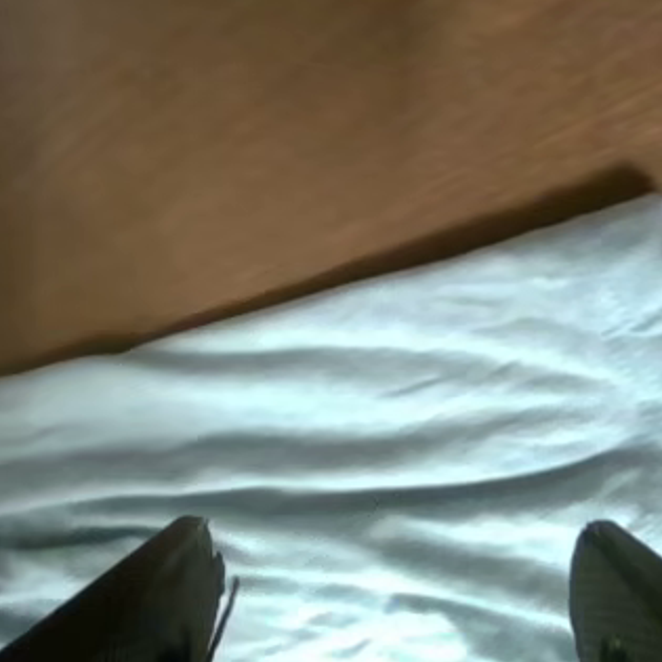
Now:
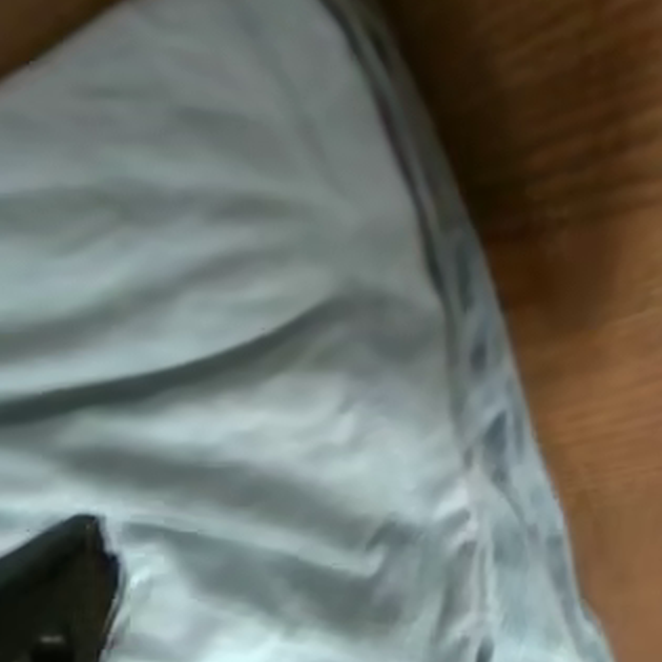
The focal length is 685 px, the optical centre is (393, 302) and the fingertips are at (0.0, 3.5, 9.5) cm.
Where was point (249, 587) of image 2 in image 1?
[523, 652]
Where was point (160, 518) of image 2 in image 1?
[457, 595]
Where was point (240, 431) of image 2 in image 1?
[536, 538]
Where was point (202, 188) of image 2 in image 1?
[522, 365]
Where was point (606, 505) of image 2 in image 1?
out of view
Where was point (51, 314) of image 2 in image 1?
[360, 435]
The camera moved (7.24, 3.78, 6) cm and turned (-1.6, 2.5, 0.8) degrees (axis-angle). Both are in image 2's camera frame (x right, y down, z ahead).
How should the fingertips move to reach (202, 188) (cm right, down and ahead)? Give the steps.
In image 1: (522, 365)
Lens distortion: small
Without the rotation = (522, 365) rotated by (1.6, -2.5, -0.8) degrees = (492, 344)
Shift in x = 492 - 202 = 290 px
Pixels from centre = 492 - 393 = 99 px
Depth = (focal length × move right - pixels from centre × move ahead) / shift = (685 × 7.24 - 99 × 6) / 290 = (4959.4 - 594) / 290 = 4365.4 / 290 = 15.1 cm
Right of the camera = (x - centre x) × depth / focal length = (202 - 393) × 15.1 / 685 = -4.2 cm
Down from the camera = (y - centre y) × depth / focal length = (188 - 302) × 15.1 / 685 = -2.5 cm
From the fingertips = (right, down, depth) - fingertips = (-4.2, -2.5, 15.1) - (0.0, 3.5, 9.5) = (-4.2, -6.0, 5.6) cm
Is that point where the fingertips would close? no
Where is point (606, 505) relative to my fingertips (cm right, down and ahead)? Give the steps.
In image 1: out of view, so can't triangulate
Estimated depth ≈ 14.2 cm
Right of the camera = (x - centre x) × depth / focal length = (606 - 393) × 14.2 / 685 = 4.4 cm
Down from the camera = (y - centre y) × depth / focal length = (505 - 302) × 14.2 / 685 = 4.2 cm
From the fingertips = (right, down, depth) - fingertips = (4.4, 4.2, 14.2) - (0.0, 3.5, 9.5) = (4.4, 0.7, 4.7) cm
Is that point where the fingertips would close? no
